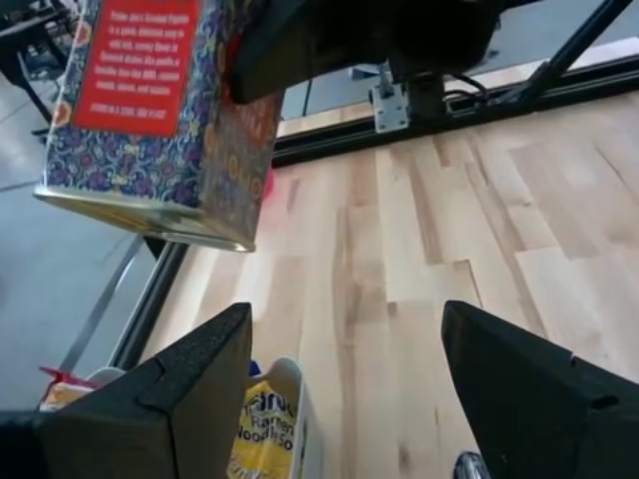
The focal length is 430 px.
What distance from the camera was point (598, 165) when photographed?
50.4cm

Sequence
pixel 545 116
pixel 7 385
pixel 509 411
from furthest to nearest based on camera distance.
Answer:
pixel 7 385 → pixel 545 116 → pixel 509 411

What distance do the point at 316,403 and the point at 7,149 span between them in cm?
493.2

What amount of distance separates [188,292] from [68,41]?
13.703ft

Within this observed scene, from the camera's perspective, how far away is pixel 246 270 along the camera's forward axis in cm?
53.1

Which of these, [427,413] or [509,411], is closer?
[509,411]

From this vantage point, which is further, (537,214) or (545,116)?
(545,116)

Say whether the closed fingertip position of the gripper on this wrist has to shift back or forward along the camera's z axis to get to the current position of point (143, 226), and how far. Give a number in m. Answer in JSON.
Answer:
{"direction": "forward", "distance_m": 0.023}

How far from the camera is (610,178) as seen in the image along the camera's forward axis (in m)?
0.483

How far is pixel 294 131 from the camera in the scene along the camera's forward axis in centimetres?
78.0

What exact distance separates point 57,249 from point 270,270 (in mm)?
2398

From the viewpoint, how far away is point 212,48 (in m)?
0.106

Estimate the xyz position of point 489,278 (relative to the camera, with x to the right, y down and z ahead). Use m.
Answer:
(0.165, 0.038, 0.423)

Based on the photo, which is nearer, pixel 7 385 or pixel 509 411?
pixel 509 411

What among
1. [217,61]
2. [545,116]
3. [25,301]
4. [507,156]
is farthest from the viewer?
[25,301]

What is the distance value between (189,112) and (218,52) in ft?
0.060

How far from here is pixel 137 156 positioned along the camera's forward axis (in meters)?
0.103

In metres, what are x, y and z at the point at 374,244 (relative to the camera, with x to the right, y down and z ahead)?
(0.064, 0.006, 0.505)

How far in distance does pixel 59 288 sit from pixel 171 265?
194.0cm

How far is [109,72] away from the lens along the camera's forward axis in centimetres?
10.7

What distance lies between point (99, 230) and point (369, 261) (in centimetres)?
238.3

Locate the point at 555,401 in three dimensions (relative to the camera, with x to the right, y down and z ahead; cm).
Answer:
(3.5, 2.4, 6.5)

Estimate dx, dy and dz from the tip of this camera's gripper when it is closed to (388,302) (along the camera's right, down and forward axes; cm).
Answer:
(6.1, 4.3, 32.3)

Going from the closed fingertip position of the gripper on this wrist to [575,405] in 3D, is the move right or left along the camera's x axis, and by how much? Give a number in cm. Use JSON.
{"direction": "right", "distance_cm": 2.9}

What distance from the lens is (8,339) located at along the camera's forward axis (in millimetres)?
1921

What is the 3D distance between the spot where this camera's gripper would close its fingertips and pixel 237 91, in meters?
0.069

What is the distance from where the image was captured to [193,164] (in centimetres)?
10.3
